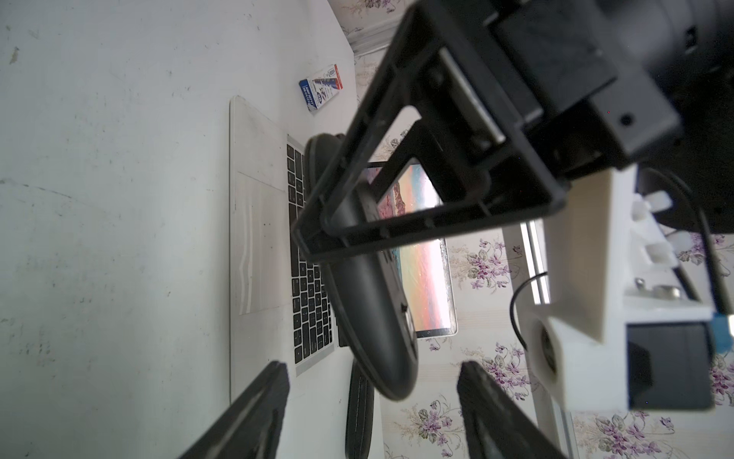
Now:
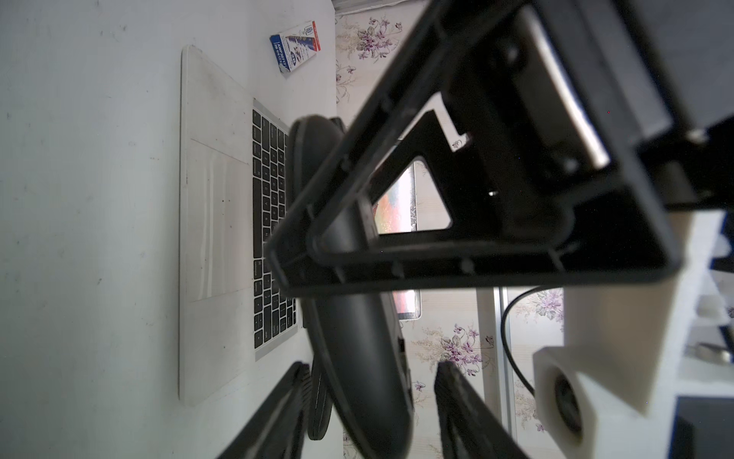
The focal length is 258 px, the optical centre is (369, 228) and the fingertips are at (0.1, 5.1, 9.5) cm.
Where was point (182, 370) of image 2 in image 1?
[233, 379]
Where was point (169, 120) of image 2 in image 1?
[221, 157]
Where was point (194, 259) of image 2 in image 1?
[242, 276]
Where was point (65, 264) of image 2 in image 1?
[145, 279]
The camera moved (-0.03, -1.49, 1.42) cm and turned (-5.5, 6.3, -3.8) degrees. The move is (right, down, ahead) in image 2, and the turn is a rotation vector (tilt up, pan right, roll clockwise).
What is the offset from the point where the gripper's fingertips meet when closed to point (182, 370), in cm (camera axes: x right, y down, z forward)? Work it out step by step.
In image 1: (233, 379)
Lens distortion: small
Corrected for the turn = (233, 379) rotated by (5.5, -6.3, 3.8) degrees = (193, 346)
Shift in y = 346 - 370 = -24 px
Pixels from centre = 346 - 228 = 118 px
Depth = (focal length · move down - pixels from centre · move ahead) / shift = (258 · (-1.49) - 118 · 1.42) / (-24) = (-384.42 - 167.56) / (-24) = -551.98 / (-24) = 23.0 cm
Right of the camera ≈ -16.7 cm
Down from the camera ≈ 11.9 cm
From the fingertips = (right, down, depth) - fingertips = (-16.7, 11.9, 23.0) - (0.1, 5.1, 9.5) = (-16.8, 6.8, 13.5) cm
Would closing now pinch that exact spot? no
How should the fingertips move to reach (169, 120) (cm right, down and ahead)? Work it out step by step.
In image 1: (221, 157)
Lens distortion: small
Corrected for the turn = (221, 157) rotated by (5.5, -6.3, 3.8) degrees = (181, 111)
Shift in x = 181 - 169 = 12 px
Pixels from centre = 181 - 369 = -188 px
Depth = (focal length · move right - pixels from centre · move ahead) / shift = (258 · (-0.03) - (-188) · 1.42) / 12 = (-7.74 - (-266.96)) / 12 = 259.22 / 12 = 21.6 cm
Right of the camera ≈ -16.8 cm
Down from the camera ≈ -8.4 cm
From the fingertips = (right, down, depth) - fingertips = (-16.8, -8.4, 21.6) - (0.1, 5.1, 9.5) = (-16.9, -13.5, 12.1) cm
Would closing now pinch that exact spot? no
